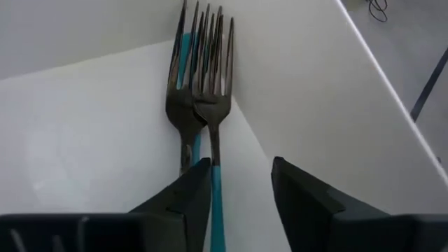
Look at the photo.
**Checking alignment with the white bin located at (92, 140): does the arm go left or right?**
Left

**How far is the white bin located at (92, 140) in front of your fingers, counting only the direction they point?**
0.2 inches

